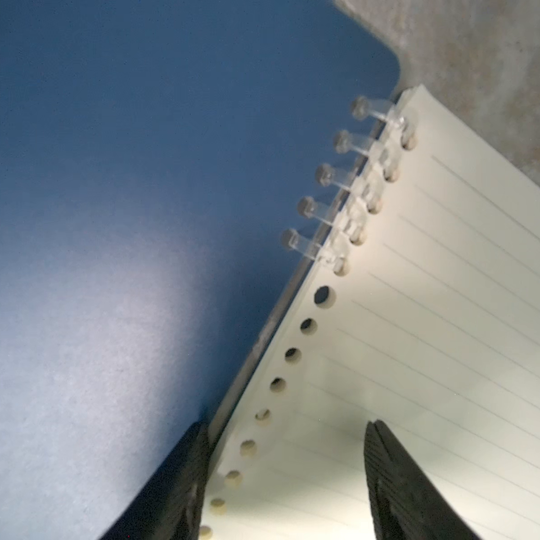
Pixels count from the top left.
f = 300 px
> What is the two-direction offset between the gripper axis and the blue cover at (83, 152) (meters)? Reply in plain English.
To center the blue cover at (83, 152) on the tool axis, the gripper moves 0.052 meters to the left and 0.077 meters up.
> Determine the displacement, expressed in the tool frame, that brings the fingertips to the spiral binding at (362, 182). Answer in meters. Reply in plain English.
The fingertips will meet the spiral binding at (362, 182) after a gripper-frame move of 0.024 meters to the right, 0.068 meters up and 0.031 meters forward.
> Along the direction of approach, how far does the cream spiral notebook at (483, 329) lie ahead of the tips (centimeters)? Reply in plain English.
Depth-wise, along the approach, the cream spiral notebook at (483, 329) lies in front of the fingers by 2.5 centimeters.
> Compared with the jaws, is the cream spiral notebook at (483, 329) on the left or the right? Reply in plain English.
For alignment with the cream spiral notebook at (483, 329), the direction of travel is right.
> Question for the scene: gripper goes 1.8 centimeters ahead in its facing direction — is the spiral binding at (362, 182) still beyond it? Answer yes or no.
Yes
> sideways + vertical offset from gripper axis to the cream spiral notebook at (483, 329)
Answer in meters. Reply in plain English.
Aligning the claw with the cream spiral notebook at (483, 329) in the gripper's frame takes 0.071 meters to the right and 0.021 meters up.
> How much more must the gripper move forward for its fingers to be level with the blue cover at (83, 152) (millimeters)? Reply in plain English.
Counting only the direction the gripper points, the blue cover at (83, 152) is ahead of the jaw tips by 19 millimeters.
